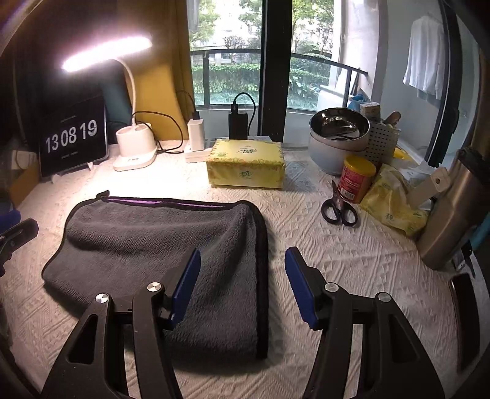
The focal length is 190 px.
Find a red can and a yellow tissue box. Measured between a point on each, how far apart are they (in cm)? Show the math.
Red can: at (356, 178), depth ≈ 24.9 cm
Yellow tissue box: at (246, 162), depth ≈ 27.5 cm
Offset across the image ≈ 17.0 cm
Depth offset = 27.5 - 24.9 = 2.6 cm
Total distance = √(offset across the image² + depth offset²) = √(17.0² + 2.6²) = 17.2 cm
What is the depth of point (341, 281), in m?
0.17
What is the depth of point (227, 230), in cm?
21.5
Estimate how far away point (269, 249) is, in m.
0.21
